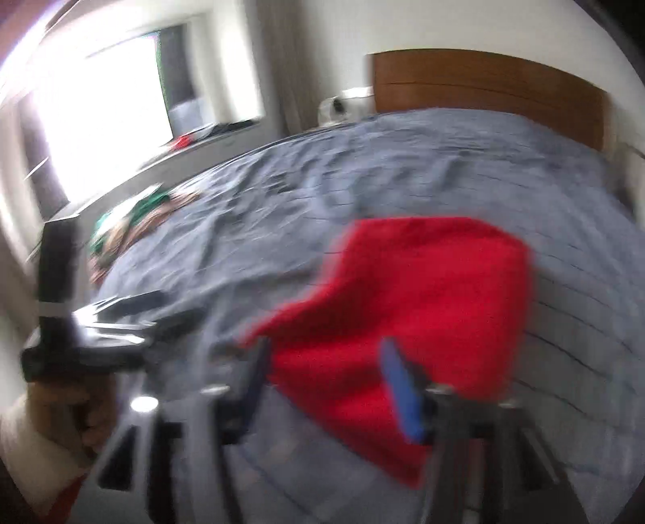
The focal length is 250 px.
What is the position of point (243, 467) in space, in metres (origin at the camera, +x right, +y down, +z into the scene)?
(-0.053, 0.122, 0.117)

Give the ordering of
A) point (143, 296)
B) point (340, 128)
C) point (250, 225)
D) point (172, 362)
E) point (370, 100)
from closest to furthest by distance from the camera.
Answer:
point (172, 362)
point (143, 296)
point (250, 225)
point (340, 128)
point (370, 100)

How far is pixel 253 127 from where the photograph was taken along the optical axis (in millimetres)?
1994

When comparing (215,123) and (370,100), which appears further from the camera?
(215,123)

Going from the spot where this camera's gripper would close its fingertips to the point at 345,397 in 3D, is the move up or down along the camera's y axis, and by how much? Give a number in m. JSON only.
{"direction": "down", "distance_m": 0.041}

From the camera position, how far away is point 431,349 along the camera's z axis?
5.83 inches

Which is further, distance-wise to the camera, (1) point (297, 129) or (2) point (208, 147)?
(1) point (297, 129)

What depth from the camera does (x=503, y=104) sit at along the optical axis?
0.949 meters

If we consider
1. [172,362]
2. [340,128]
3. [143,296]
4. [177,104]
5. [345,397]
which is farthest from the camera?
[177,104]

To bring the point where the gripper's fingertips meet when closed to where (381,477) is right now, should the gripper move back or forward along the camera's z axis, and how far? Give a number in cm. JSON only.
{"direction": "back", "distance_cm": 2.2}

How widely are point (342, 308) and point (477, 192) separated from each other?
15.30 inches

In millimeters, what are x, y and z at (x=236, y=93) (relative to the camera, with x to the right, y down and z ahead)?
(-940, -1915, 1958)

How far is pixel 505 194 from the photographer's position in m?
0.378

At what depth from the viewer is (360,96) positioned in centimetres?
171.6

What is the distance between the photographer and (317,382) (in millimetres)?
155

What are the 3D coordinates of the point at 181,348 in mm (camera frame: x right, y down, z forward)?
(-136, 68, 198)

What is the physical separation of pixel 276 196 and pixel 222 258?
0.204 m

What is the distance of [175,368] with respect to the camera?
7.16 inches

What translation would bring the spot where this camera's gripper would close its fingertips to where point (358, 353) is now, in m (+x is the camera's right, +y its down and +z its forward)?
(0.021, 0.017, 0.036)

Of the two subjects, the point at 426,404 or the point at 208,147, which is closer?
the point at 426,404

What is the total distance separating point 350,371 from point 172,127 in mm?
3213

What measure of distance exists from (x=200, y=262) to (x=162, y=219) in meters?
0.297

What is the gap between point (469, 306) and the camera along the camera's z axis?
0.542 ft

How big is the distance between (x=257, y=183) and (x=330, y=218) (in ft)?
0.932

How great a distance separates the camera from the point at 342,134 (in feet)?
3.103

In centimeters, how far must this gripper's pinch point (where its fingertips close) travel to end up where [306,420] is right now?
5.9

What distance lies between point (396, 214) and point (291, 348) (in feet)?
0.824
